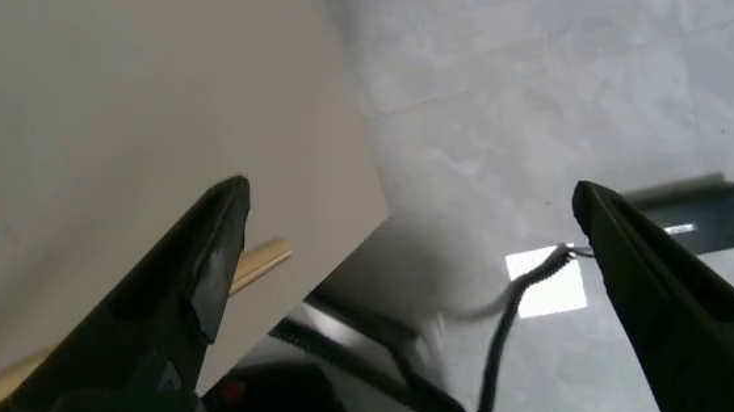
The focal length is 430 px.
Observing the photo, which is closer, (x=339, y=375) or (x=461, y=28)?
(x=339, y=375)

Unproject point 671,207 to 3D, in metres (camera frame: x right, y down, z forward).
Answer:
(0.474, 0.003, 0.649)

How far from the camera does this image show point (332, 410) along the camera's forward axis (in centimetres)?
57.1

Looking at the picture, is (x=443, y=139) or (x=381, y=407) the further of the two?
(x=443, y=139)

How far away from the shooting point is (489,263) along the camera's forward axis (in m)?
0.756

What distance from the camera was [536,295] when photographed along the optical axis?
2.439ft

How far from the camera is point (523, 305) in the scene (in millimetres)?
751

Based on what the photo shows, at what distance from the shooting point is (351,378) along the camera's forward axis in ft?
1.847

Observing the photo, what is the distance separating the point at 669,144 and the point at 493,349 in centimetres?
44.5

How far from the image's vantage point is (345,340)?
0.565 metres

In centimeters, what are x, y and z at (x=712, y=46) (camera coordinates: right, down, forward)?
(53.8, -24.9, 64.5)

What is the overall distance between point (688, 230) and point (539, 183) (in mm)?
231

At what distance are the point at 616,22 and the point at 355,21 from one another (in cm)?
42.4

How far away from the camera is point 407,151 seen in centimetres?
75.5

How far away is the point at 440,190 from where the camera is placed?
2.474 feet

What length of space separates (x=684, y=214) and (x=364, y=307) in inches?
21.70

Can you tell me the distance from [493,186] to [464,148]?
8.2 centimetres

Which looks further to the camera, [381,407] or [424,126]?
[424,126]

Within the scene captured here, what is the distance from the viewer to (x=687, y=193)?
2.187 feet

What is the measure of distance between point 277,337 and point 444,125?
1.424ft

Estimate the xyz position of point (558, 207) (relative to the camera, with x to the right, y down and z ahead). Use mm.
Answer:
(325, 3, 719)
